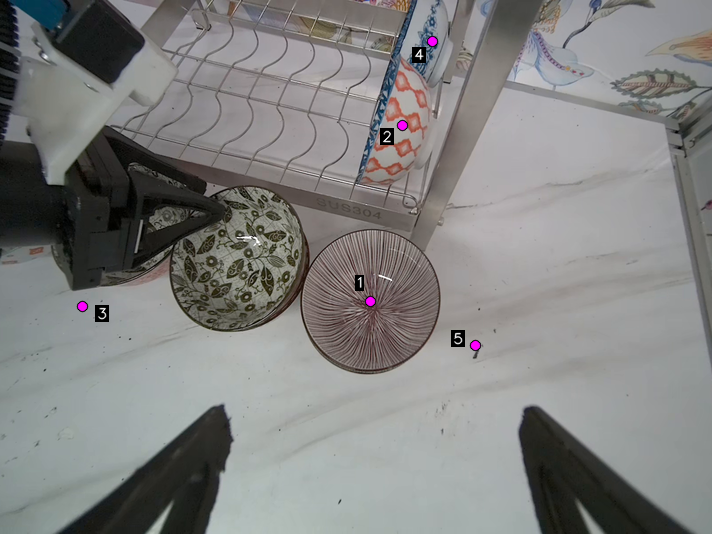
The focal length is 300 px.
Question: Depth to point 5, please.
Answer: 11.8 inches

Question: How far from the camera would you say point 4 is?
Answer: 11.3 inches

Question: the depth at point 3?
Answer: 12.5 inches

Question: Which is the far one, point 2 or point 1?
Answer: point 1

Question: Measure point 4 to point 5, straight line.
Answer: 11.4 inches

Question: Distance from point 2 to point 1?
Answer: 5.9 inches

